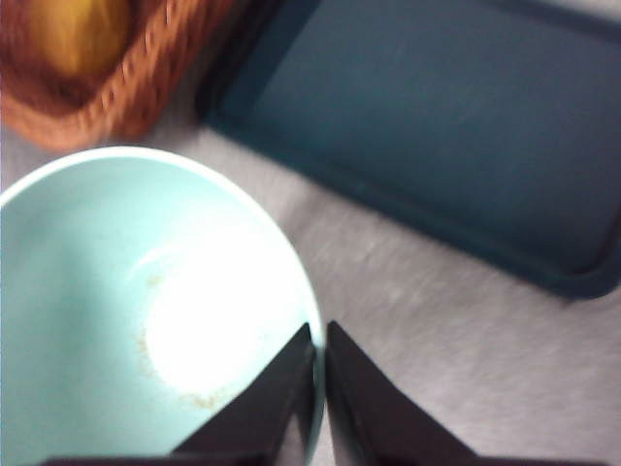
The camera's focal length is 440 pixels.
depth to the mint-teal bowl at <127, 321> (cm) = 17
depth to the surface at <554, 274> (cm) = 22
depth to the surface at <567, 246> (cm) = 23
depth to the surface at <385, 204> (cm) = 25
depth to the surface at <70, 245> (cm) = 15
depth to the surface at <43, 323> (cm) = 15
